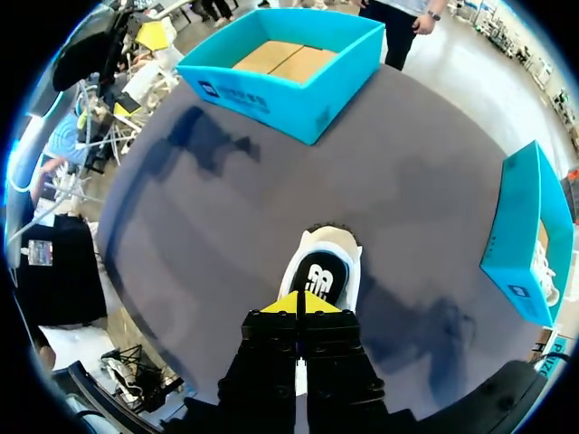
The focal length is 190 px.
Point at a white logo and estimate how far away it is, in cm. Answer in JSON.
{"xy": [320, 278], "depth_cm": 21.0}
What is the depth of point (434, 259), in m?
0.27
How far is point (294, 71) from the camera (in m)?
0.35
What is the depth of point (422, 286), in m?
0.26
